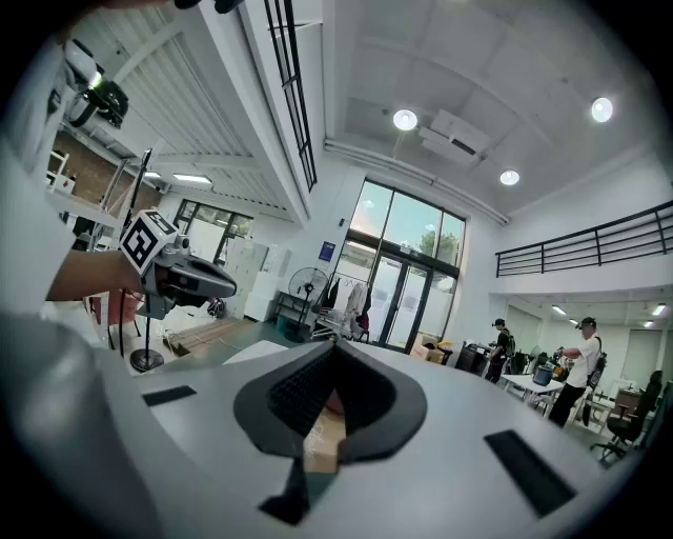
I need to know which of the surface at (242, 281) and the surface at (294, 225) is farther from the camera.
The surface at (294, 225)
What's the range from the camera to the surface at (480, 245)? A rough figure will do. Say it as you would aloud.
Three hundred eighty-one centimetres
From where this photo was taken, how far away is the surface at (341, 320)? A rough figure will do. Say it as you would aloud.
Three hundred thirty-one centimetres
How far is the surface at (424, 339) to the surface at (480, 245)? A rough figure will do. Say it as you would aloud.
Three hundred twenty-four centimetres
